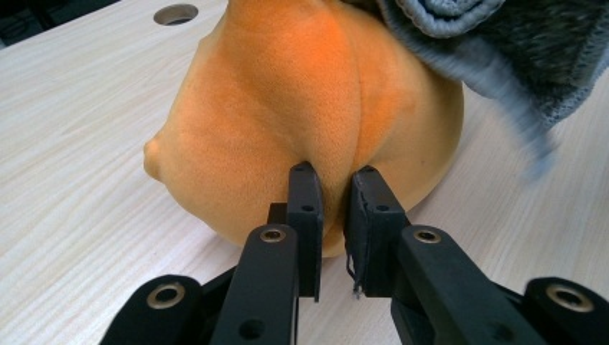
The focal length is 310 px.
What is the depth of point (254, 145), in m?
0.104
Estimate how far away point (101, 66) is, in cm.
29.0
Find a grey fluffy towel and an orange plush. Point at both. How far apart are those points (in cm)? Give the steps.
Grey fluffy towel: at (523, 48), depth ≈ 11.6 cm
Orange plush: at (308, 89), depth ≈ 10.8 cm
Gap across the image ≈ 8.3 cm
Depth gap = 11.6 − 10.8 = 0.8 cm
Total distance = √(gap across the image² + depth gap²) = √(8.3² + 0.8²) = 8.3 cm
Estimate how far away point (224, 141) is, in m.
0.107
